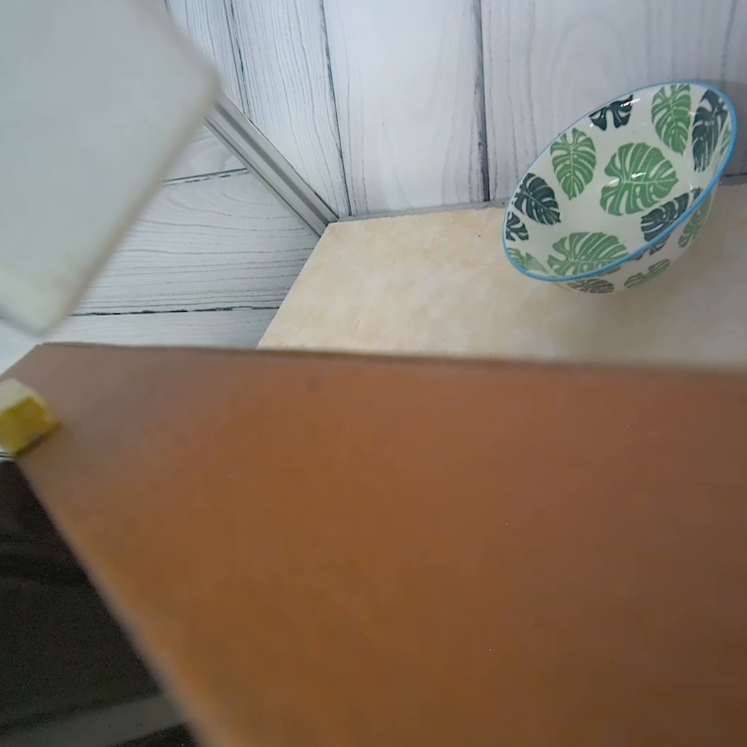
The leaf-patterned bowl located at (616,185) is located 0.30m from the end effector's fingertips.
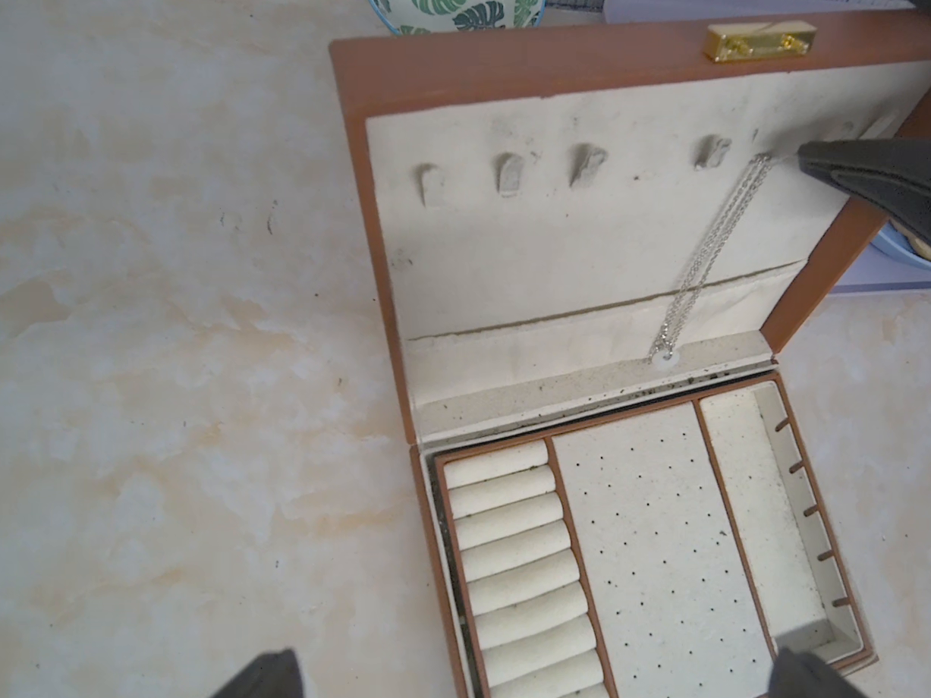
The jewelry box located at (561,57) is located 0.13m from the end effector's fingertips.
